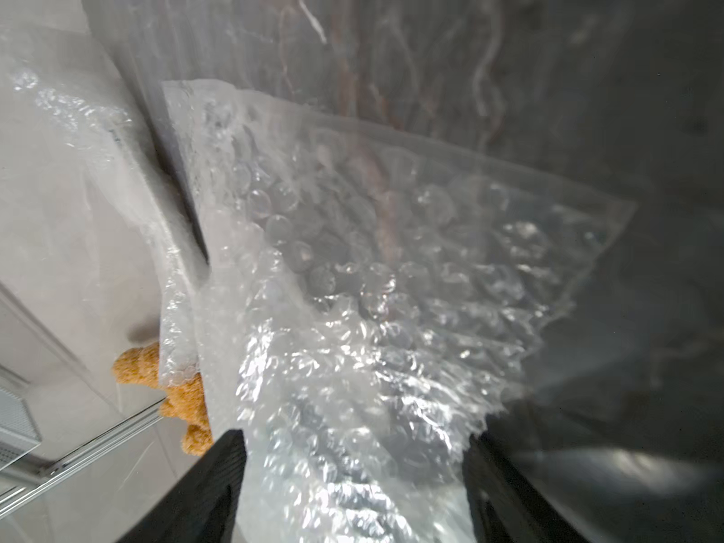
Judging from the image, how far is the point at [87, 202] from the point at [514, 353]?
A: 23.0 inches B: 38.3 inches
A
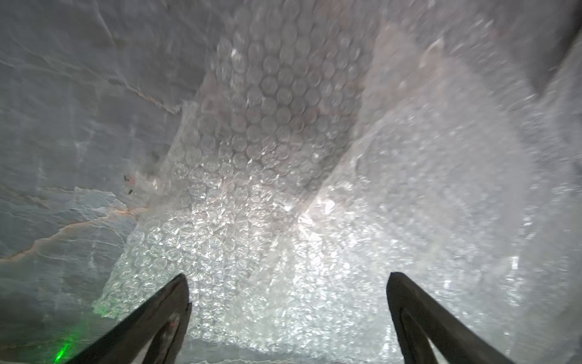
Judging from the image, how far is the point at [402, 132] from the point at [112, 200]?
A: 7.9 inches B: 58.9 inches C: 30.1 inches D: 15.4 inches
A
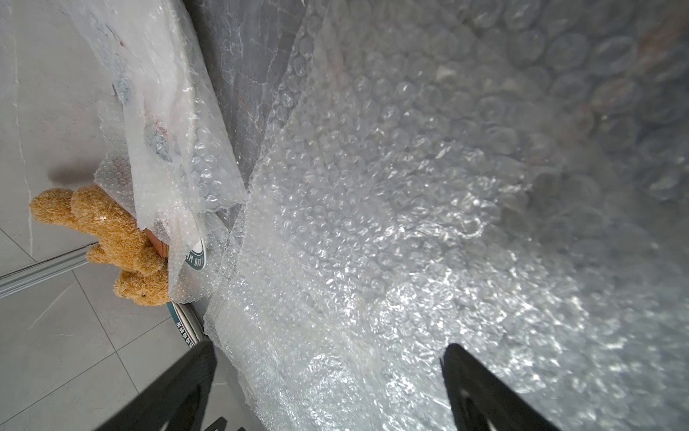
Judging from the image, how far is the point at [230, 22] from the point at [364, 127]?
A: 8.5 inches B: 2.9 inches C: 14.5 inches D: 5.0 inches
D
